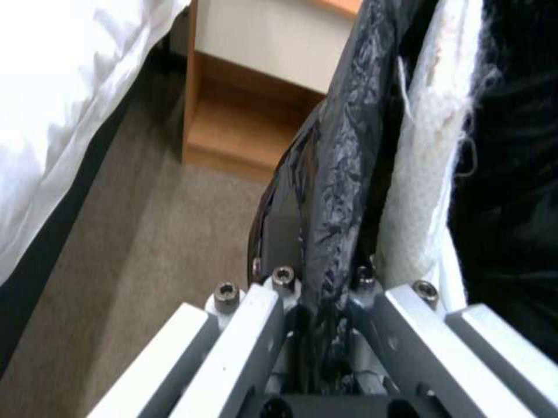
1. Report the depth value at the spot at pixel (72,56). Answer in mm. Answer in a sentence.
In camera coordinates, the spot at pixel (72,56) has a depth of 247 millimeters.
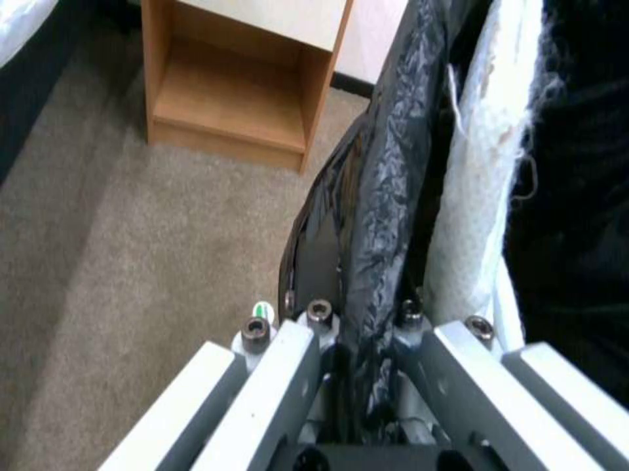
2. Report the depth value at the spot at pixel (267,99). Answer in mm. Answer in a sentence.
In camera coordinates, the spot at pixel (267,99) has a depth of 870 millimeters.
